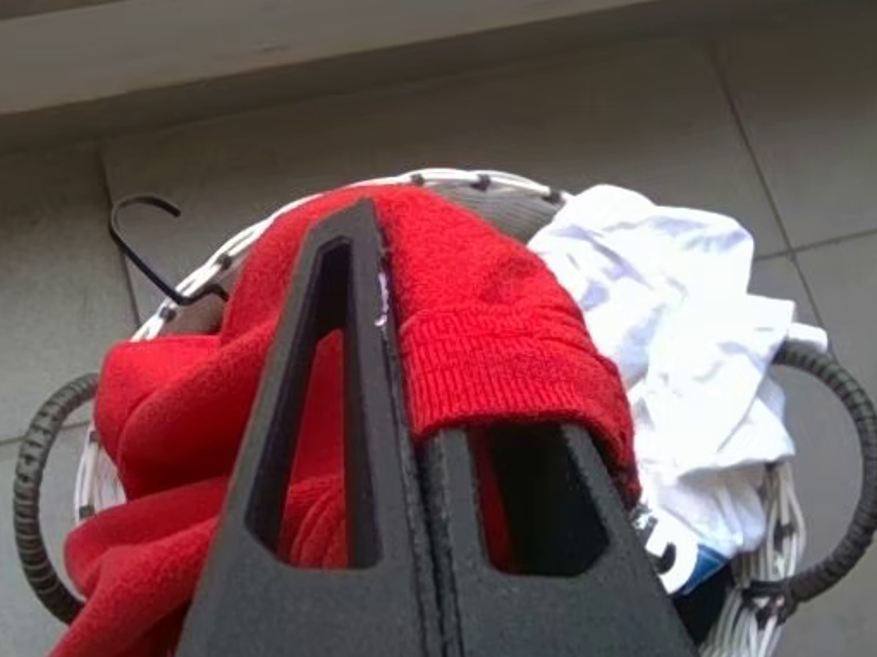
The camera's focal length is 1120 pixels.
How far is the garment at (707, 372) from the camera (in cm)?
58.7
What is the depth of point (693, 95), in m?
1.04
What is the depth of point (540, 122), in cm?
101.7
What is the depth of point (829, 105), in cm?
105.8
